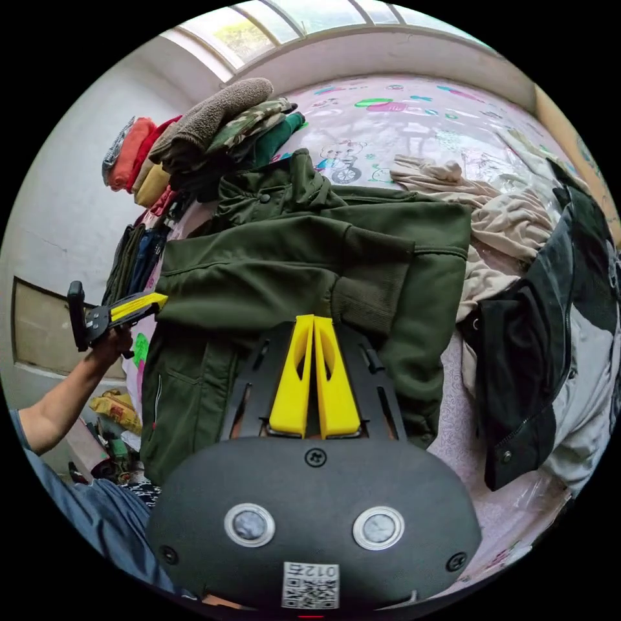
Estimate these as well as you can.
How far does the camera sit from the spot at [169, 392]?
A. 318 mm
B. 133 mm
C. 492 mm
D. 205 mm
A.
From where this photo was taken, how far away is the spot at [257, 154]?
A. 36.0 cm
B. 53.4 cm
A.
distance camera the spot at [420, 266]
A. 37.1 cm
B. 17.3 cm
B.
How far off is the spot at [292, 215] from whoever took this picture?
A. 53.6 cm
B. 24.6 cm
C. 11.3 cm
B.
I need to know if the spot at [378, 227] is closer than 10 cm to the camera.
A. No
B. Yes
A.
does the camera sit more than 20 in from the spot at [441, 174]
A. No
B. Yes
A.
